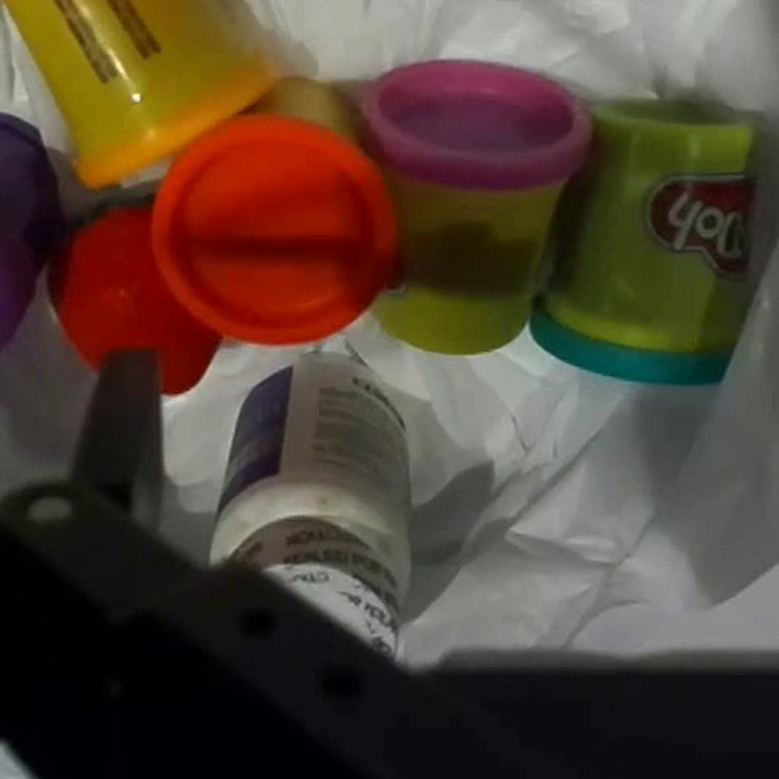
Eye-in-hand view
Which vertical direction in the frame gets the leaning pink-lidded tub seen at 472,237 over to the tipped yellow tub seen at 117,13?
up
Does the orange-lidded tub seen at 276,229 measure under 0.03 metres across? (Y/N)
N
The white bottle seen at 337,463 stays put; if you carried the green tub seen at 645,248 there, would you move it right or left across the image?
left
